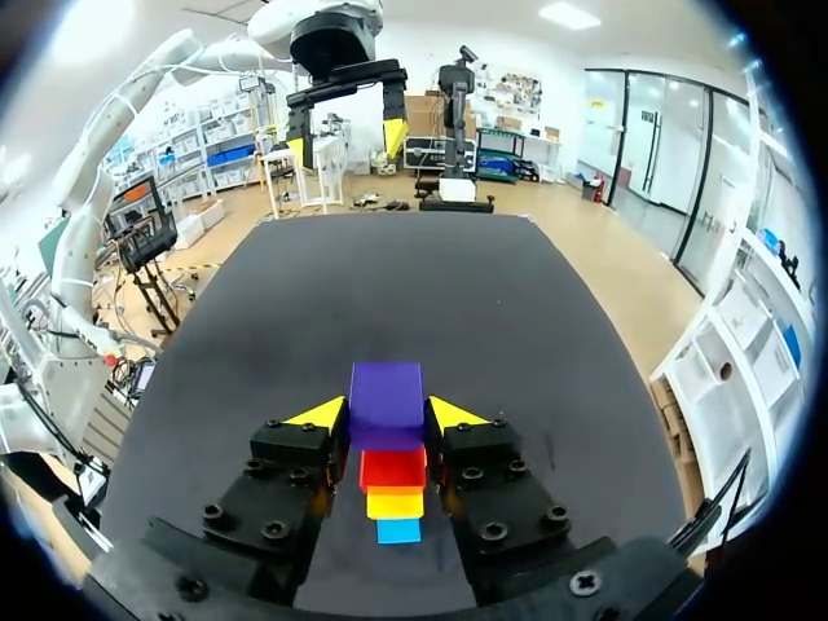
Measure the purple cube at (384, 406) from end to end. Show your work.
True size: about 2.7 cm
Edges: (349, 406), (422, 406)
Apparent size = 422 - 349 = 73 px
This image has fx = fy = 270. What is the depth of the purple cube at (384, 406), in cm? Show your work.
Depth = focal length * true size / apparent size = 270 * 2.7 / 73 = 10.0 cm
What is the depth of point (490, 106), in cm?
336.1
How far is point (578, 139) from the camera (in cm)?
346.5
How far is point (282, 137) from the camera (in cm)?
189.2
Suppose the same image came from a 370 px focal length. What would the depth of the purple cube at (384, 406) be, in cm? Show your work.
Depth = focal length * true size / apparent size = 370 * 2.7 / 73 = 13.7 cm
